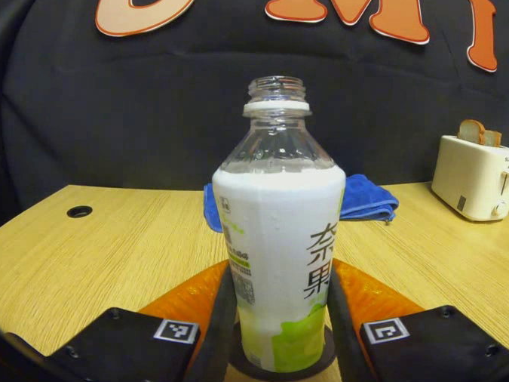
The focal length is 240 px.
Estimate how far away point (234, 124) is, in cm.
47.3
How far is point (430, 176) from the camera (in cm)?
58.4
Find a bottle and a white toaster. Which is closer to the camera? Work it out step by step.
Bottle: at (277, 179), depth ≈ 8.2 cm
White toaster: at (476, 171), depth ≈ 36.2 cm
Depths: 8.2 < 36.2
Closer: bottle
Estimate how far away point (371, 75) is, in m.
0.457
